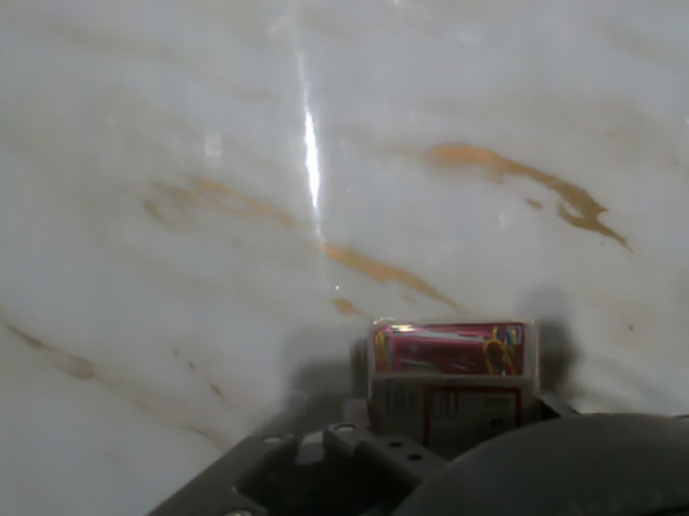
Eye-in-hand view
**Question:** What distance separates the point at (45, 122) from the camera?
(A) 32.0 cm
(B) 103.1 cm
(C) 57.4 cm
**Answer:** A

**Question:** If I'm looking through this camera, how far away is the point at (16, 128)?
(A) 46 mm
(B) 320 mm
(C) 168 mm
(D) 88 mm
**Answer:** B

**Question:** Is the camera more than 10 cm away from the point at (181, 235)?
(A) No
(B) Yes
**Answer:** B

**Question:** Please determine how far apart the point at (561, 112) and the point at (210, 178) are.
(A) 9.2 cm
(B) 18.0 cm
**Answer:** B

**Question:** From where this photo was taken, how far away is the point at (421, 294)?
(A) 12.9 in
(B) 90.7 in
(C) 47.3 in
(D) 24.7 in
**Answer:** A

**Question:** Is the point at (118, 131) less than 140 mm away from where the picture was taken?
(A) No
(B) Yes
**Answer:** A

